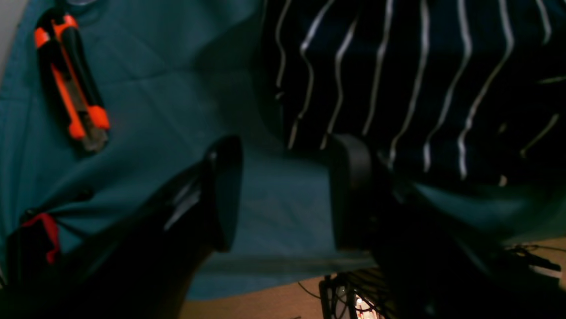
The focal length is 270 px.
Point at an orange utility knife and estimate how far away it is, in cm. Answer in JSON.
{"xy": [64, 70], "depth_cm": 24.3}
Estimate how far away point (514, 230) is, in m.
0.209
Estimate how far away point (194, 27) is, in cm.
26.4
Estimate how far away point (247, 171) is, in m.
0.227
